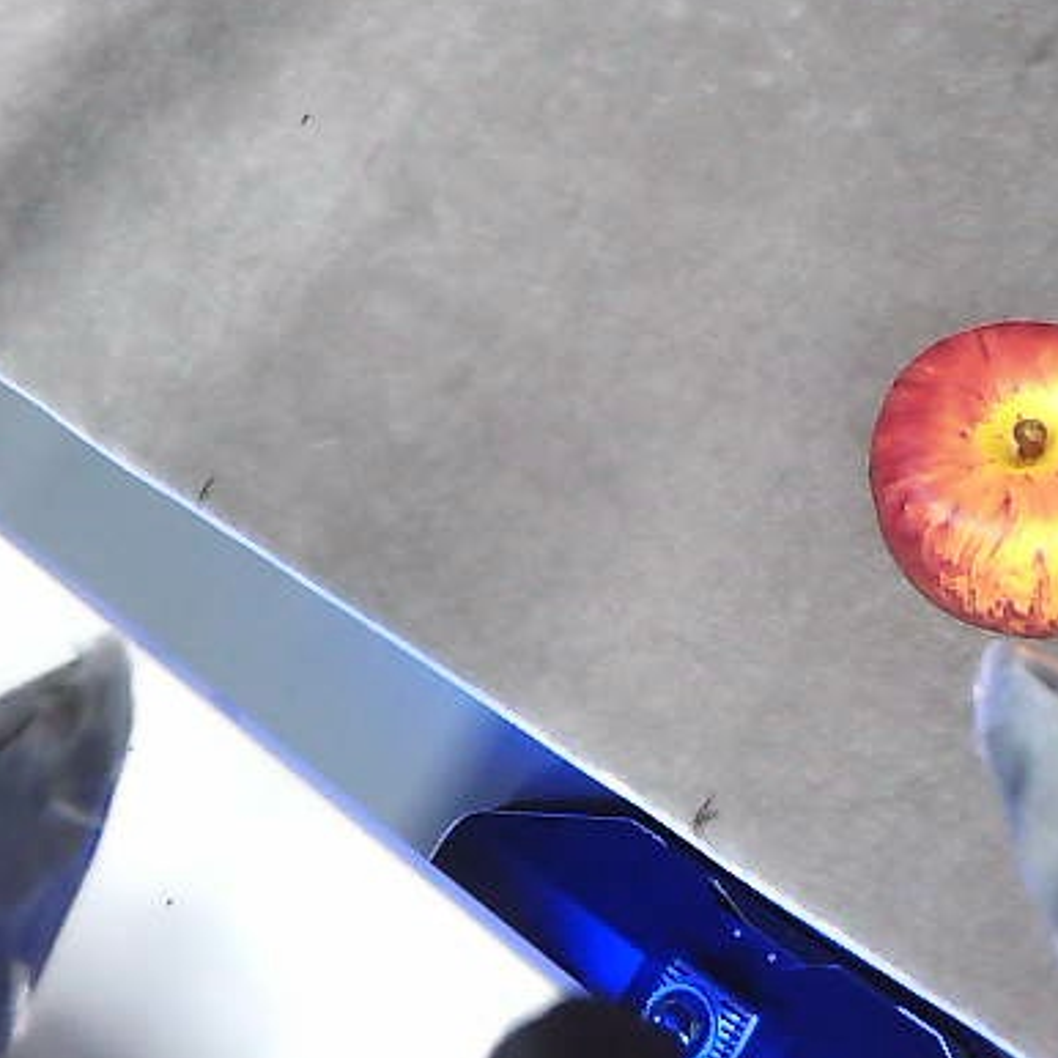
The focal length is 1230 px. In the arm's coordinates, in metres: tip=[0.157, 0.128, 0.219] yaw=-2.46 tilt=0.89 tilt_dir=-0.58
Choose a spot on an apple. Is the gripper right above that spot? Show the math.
Apple: pixel (1029, 475)
Going straight down, the gripper lands at: (854, 903)
Offset right in the picture ≈ 0.056 m
Offset up in the picture ≈ 0.080 m
Picture right, in the arm's axes = (cos(yaw), sin(yaw)) = (cos(-2.46), sin(-2.46)) = (-0.777, -0.630)
Picture up, in the arm's axes = (-sin(yaw), cos(yaw)) = (0.630, -0.777)
Move = offset right × picture right + offset up × picture up = 0.056 × (-0.777, -0.630) + 0.080 × (0.630, -0.777) = (0.007, -0.097) m
Goal = tip + move = (0.157, 0.128) + (0.007, -0.097) = (0.164, 0.031) m
Distance to move = √(0.007² + (-0.097)²) = 0.097 m
Lined up (within 0.02 m)? 0.097 ≥ 0.02, so no
